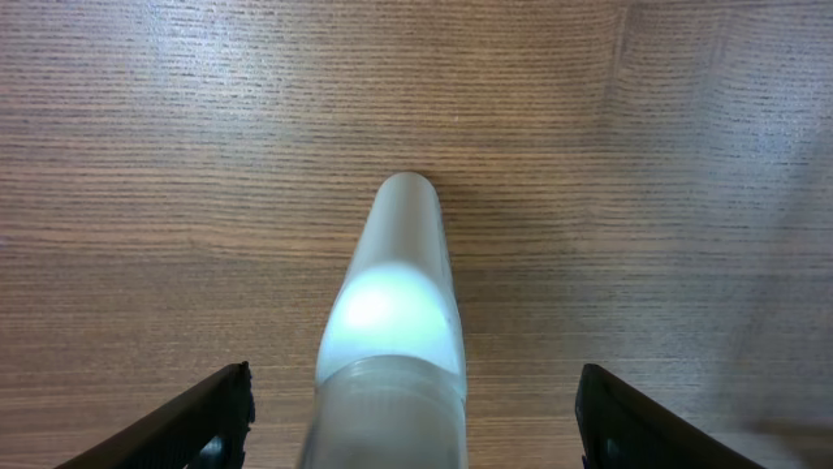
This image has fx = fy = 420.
Query: distance from fingertips to the bottle? Roughly is fine.
Result: 3 cm
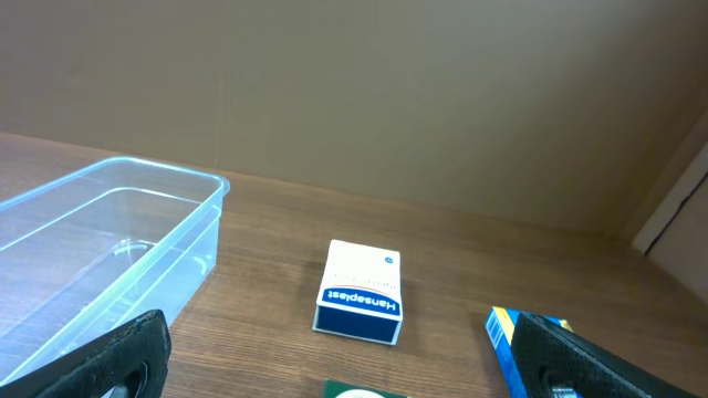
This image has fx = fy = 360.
Query: distance from fingertips to the blue lozenge box seen at [360, 309]? Roughly is fine.
Result: 24 cm
